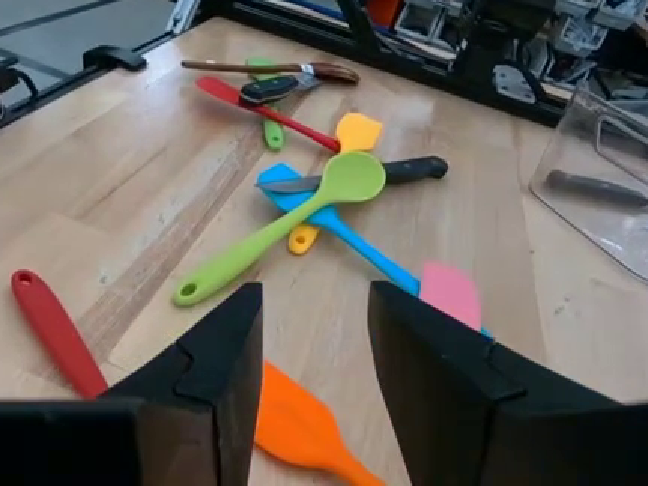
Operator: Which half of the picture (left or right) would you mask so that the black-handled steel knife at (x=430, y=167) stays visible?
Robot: left
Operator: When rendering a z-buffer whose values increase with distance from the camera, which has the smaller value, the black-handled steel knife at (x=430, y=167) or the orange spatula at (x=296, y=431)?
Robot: the orange spatula
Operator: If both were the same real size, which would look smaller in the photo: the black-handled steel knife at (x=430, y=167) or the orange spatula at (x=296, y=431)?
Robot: the black-handled steel knife
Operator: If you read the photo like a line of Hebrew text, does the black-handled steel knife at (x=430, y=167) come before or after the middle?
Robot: before
